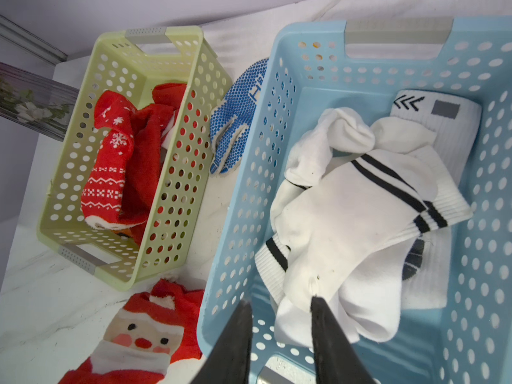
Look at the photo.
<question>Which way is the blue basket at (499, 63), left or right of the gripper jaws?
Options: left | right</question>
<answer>right</answer>
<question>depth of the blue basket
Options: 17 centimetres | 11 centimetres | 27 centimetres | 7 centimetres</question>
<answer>17 centimetres</answer>
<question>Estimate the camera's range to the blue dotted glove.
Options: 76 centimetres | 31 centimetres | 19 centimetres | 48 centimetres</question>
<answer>31 centimetres</answer>
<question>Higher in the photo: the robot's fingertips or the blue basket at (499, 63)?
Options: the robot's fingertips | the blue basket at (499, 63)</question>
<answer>the blue basket at (499, 63)</answer>
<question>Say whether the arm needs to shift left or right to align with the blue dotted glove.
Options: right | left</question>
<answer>left</answer>
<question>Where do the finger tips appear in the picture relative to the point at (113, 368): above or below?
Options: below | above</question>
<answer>above</answer>
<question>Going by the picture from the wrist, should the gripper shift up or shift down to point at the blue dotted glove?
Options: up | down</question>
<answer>up</answer>
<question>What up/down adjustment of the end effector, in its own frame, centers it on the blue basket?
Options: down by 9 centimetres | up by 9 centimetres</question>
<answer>up by 9 centimetres</answer>
